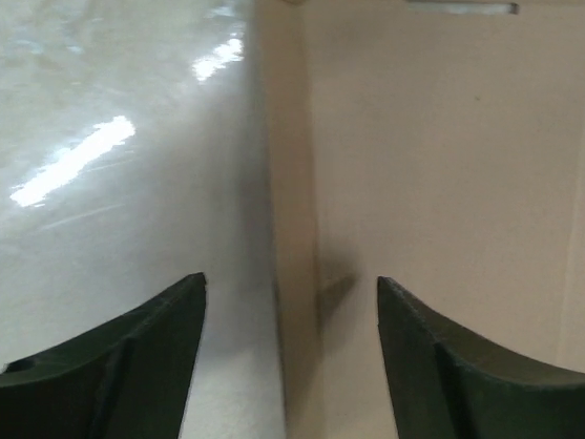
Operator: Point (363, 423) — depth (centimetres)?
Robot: ~19.4 cm.
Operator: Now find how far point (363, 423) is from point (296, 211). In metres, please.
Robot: ~0.111 m.
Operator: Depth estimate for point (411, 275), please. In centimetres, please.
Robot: ~18.0 cm.
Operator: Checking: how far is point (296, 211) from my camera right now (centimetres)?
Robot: ~16.1 cm.
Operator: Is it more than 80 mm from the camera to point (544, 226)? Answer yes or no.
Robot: Yes.
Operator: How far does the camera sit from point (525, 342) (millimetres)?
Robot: ~202 mm.
